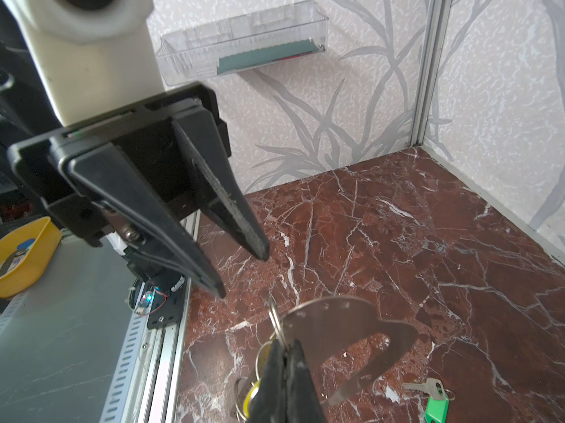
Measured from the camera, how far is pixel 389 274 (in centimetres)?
47.4

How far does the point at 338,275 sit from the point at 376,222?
0.548 ft

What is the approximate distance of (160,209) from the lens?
10.2 centimetres

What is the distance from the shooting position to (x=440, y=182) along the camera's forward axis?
0.62 meters

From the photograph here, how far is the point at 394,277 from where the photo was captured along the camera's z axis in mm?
467

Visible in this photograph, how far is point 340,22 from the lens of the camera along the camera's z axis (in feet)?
1.91

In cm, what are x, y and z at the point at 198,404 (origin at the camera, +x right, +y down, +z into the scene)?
(-13.7, 29.4, 38.5)

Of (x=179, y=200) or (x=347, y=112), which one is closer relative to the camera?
(x=179, y=200)

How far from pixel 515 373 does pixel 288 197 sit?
545 millimetres

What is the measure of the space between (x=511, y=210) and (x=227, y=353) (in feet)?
2.19

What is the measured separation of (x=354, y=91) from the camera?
0.68 meters

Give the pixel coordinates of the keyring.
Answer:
[334, 318]

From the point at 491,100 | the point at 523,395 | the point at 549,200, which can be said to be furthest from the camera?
the point at 491,100

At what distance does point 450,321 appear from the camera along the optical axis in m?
0.40

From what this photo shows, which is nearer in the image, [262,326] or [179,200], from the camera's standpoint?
[179,200]

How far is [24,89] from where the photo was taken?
169 mm

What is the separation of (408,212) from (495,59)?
1.106 ft

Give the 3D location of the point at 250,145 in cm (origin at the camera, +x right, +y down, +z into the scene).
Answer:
(-10.0, -19.0, 73.6)
